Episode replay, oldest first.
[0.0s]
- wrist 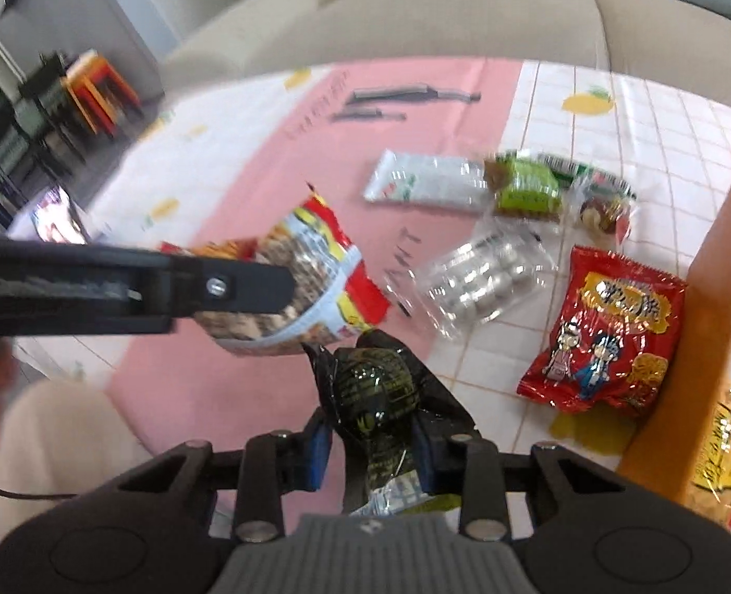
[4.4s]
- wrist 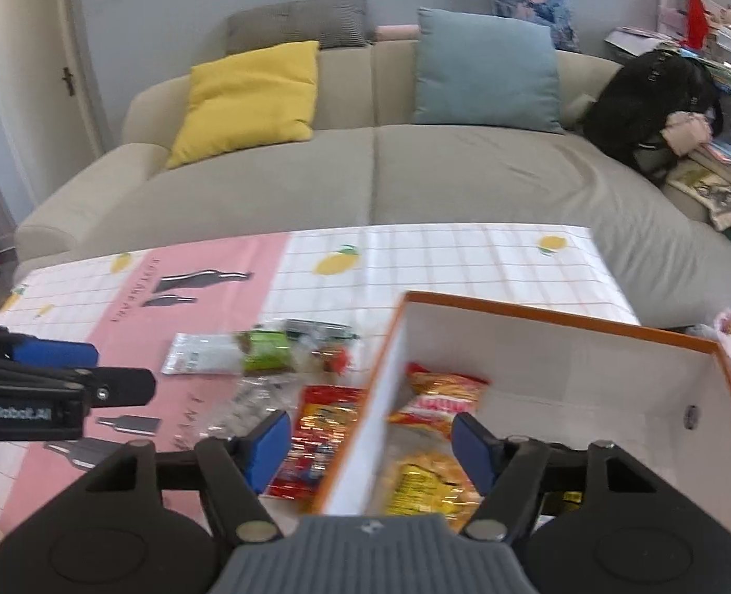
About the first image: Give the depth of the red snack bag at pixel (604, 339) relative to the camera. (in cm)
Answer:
19.9 cm
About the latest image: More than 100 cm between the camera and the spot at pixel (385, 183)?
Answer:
no
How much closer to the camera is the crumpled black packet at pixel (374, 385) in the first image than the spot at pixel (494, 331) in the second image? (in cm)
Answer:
18.5 cm
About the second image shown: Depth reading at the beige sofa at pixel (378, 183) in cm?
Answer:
78.1 cm
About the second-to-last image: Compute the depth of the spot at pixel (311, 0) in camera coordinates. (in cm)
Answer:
86.9 cm
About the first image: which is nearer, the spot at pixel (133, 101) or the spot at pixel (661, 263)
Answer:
the spot at pixel (661, 263)
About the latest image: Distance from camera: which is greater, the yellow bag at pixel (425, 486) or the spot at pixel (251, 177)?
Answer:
the spot at pixel (251, 177)
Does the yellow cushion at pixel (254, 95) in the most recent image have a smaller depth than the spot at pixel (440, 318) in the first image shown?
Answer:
no
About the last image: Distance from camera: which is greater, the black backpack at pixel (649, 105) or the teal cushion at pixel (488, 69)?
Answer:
the teal cushion
